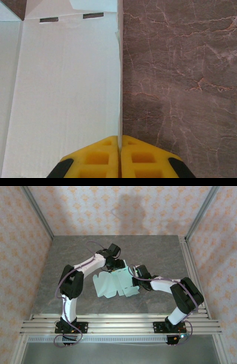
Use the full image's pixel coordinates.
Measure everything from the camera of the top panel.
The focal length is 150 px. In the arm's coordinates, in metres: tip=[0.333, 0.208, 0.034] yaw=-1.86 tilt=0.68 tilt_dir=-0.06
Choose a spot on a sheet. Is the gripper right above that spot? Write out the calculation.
Sheet: pixel (66, 81)
Spot straight below the gripper: (124, 138)
Offset right in the picture ≈ -0.049 m
Offset up in the picture ≈ 0.046 m
Picture right, in the arm's axes = (cos(yaw), sin(yaw)) = (cos(-1.86), sin(-1.86)) = (-0.285, -0.958)
Picture up, in the arm's axes = (-sin(yaw), cos(yaw)) = (0.958, -0.285)
Move = offset right × picture right + offset up × picture up = -0.049 × (-0.285, -0.958) + 0.046 × (0.958, -0.285) = (0.058, 0.034) m
Target = tip + move = (0.333, 0.208) + (0.058, 0.034) = (0.391, 0.242) m
Length of the move = √(0.058² + 0.034²) = 0.067 m
Lined up (within 0.02 m)? 0.067 ≥ 0.02, so no
